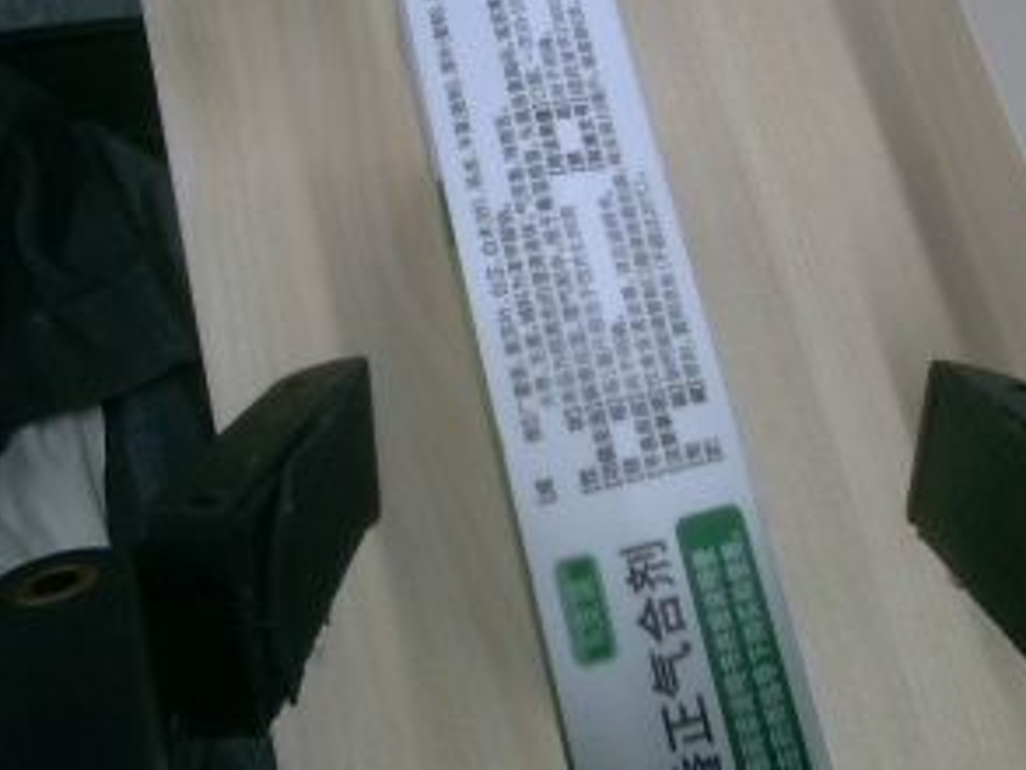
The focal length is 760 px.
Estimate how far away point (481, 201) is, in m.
0.089
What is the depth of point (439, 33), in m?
0.093
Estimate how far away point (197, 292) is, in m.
0.180
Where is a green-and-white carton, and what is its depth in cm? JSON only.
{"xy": [604, 365], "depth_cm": 8.6}
